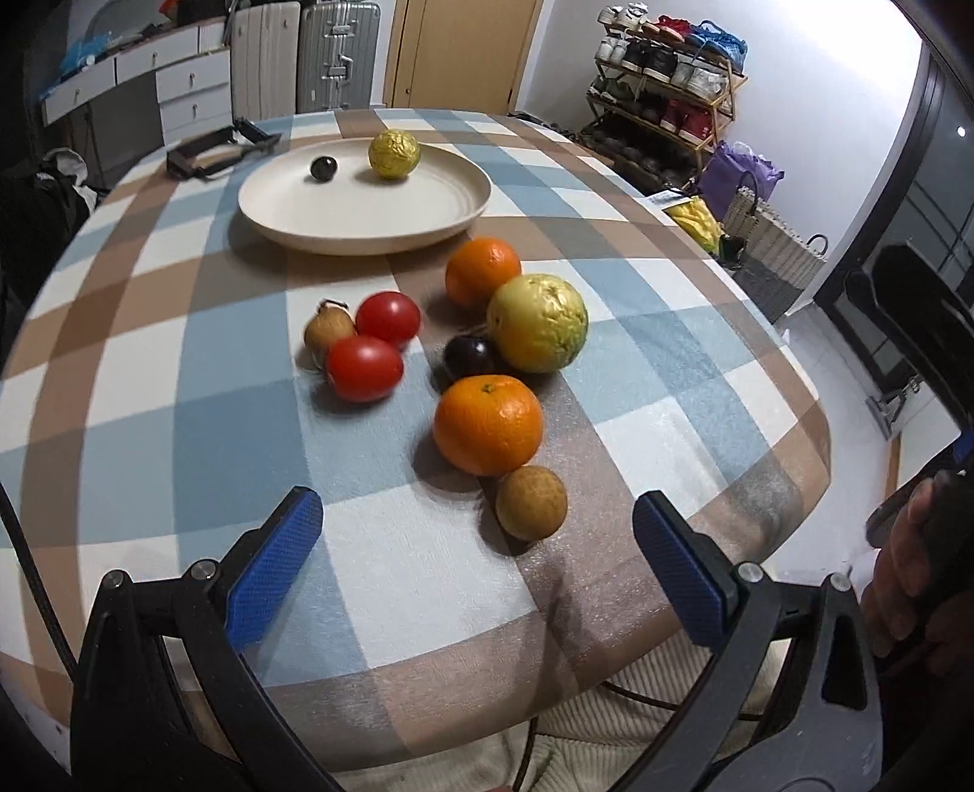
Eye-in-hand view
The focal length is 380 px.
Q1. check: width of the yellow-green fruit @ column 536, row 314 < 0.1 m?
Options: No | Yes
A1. Yes

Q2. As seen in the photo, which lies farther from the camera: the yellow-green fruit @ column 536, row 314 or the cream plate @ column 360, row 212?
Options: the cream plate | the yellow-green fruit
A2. the cream plate

